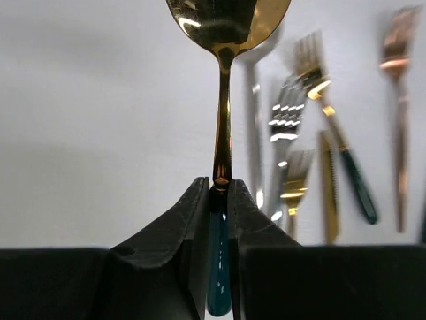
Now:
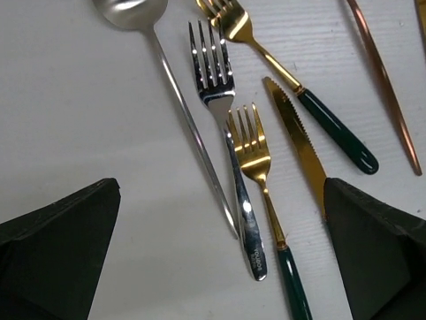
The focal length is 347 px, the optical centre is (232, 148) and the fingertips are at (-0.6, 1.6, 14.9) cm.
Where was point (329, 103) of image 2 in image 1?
[359, 164]
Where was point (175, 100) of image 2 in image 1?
[252, 127]
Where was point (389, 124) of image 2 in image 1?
[394, 189]
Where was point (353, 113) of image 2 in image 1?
[373, 175]
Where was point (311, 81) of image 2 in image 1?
[352, 144]
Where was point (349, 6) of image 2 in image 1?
[395, 95]
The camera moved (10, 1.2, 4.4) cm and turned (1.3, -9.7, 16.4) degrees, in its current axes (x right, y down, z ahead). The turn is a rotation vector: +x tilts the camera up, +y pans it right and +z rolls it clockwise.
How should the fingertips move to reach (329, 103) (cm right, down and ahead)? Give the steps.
Match in image 1: (359, 164)
Lens distortion: small
Without the rotation = (359, 164) rotated by (-1.3, 9.7, -16.4) degrees = (430, 125)
Disparity in x = 430 - 329 = 101 px
Pixels from centre = 430 - 232 = 198 px
Depth = (focal length * move right - pixels from centre * move ahead) / disparity = (347 * 10 - 198 * 4.4) / 101 = (3470 - 871.2) / 101 = 2598.8 / 101 = 25.7 cm
Right of the camera = (x - centre x) * depth / focal length = (329 - 232) * 25.7 / 347 = 7.2 cm
Down from the camera = (y - centre y) * depth / focal length = (103 - 148) * 25.7 / 347 = -3.3 cm
Offset = (right, down, depth) - fingertips = (7.2, -3.3, 25.7) - (-0.6, 1.6, 14.9) = (7.8, -4.9, 10.8) cm
Would closing now pinch that exact spot? no
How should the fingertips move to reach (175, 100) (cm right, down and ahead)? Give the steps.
Match in image 1: (252, 127)
Lens distortion: small
Without the rotation = (252, 127) rotated by (-1.3, 9.7, -16.4) degrees = (305, 121)
Disparity in x = 305 - 175 = 130 px
Pixels from centre = 305 - 232 = 73 px
Depth = (focal length * move right - pixels from centre * move ahead) / disparity = (347 * 10 - 73 * 4.4) / 130 = (3470 - 321.2) / 130 = 3148.8 / 130 = 24.2 cm
Right of the camera = (x - centre x) * depth / focal length = (175 - 232) * 24.2 / 347 = -4.0 cm
Down from the camera = (y - centre y) * depth / focal length = (100 - 148) * 24.2 / 347 = -3.3 cm
Offset = (right, down, depth) - fingertips = (-4.0, -3.3, 24.2) - (-0.6, 1.6, 14.9) = (-3.4, -4.9, 9.3) cm
Would closing now pinch that exact spot? no
